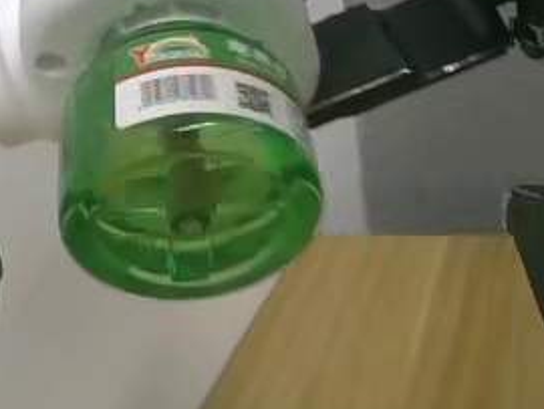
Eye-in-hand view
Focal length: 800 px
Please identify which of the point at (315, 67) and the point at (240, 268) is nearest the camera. The point at (240, 268).
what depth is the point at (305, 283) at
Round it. 23 inches.
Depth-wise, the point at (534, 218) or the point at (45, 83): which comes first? The point at (534, 218).
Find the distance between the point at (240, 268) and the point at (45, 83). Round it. 2 inches.
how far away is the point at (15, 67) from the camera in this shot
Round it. 5 inches.
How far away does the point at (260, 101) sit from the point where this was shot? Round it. 5 inches.
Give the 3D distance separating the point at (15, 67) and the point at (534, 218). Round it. 4 inches.
